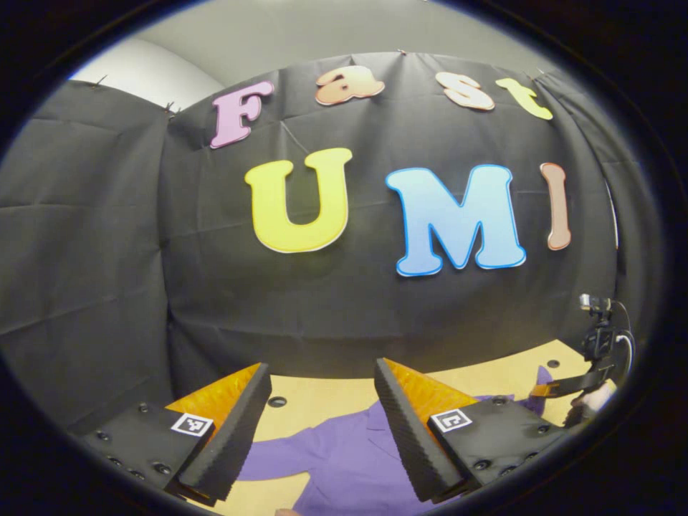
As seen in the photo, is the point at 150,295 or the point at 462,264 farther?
the point at 150,295

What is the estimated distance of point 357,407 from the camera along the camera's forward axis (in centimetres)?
54.0

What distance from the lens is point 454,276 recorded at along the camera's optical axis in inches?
25.06

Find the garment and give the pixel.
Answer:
(341, 459)

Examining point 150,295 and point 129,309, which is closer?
point 129,309

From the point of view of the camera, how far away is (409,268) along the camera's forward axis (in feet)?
2.13

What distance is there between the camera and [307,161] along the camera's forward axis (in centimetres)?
67.4

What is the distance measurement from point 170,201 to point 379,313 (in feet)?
3.25

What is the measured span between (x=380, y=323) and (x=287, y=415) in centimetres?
43.1

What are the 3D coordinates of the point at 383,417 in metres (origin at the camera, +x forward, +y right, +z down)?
(0.467, 0.122, 0.479)

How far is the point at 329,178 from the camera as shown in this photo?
67.2 centimetres

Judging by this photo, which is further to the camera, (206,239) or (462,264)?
(206,239)

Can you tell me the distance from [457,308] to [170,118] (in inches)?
66.91

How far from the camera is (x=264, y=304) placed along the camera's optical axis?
71.0cm

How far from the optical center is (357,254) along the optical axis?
669 mm

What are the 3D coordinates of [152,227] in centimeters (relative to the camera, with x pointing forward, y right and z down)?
(80.0, -90.0, -17.6)

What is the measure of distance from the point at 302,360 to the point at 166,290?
68.6 centimetres

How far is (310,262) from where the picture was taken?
2.245 feet
